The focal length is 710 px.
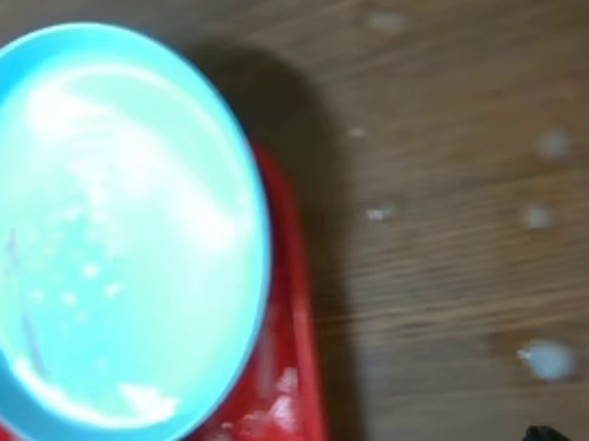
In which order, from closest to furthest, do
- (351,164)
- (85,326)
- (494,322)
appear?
(494,322), (351,164), (85,326)

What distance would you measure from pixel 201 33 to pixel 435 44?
0.351 feet

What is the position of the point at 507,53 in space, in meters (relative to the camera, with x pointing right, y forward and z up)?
(0.077, 0.262, 0.062)

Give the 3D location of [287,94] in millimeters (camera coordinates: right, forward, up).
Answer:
(-3, 296, 53)

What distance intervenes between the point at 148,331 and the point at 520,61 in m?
0.183

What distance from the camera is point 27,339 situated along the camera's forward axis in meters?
0.326

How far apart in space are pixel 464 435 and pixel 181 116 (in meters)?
0.163

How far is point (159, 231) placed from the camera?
0.298 meters

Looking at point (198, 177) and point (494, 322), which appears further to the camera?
point (198, 177)

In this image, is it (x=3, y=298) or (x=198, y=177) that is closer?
(x=198, y=177)

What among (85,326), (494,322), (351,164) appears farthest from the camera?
(85,326)

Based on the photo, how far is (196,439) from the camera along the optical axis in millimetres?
293

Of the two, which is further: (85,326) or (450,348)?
(85,326)

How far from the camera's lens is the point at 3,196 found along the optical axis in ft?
1.073

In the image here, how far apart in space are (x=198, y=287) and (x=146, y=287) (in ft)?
0.089

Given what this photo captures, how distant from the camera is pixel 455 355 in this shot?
26.0 centimetres

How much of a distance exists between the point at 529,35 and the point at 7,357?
0.872 feet

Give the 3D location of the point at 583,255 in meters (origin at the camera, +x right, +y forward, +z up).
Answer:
(0.097, 0.246, -0.012)

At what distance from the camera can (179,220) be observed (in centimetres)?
29.5

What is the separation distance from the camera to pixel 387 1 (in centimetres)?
28.2

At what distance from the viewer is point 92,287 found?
0.313 meters

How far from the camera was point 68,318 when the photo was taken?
1.044 ft

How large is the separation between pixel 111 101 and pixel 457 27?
14.7cm
